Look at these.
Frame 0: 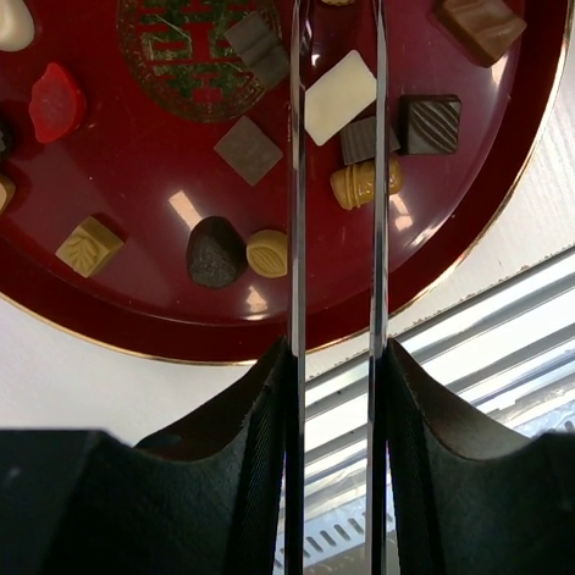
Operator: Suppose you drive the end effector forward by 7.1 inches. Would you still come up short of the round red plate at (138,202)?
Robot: no
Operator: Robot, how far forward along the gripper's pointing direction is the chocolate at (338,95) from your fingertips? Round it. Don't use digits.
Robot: four inches
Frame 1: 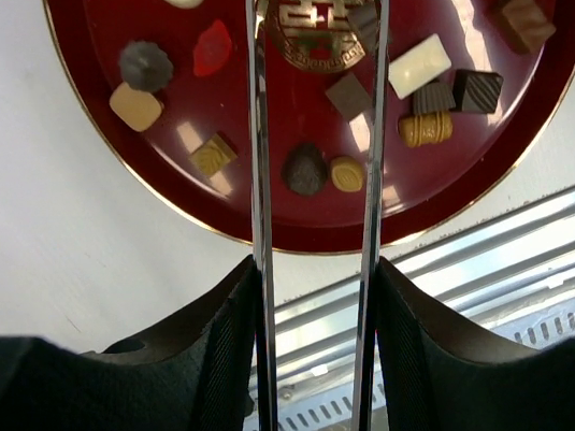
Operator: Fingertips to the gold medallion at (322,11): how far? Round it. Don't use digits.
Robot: seven inches
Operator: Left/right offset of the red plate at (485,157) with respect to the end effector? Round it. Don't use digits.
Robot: right: four inches
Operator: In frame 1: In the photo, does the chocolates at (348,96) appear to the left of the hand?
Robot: no
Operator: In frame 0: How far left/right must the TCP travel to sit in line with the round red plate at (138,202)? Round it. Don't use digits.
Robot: left: four inches
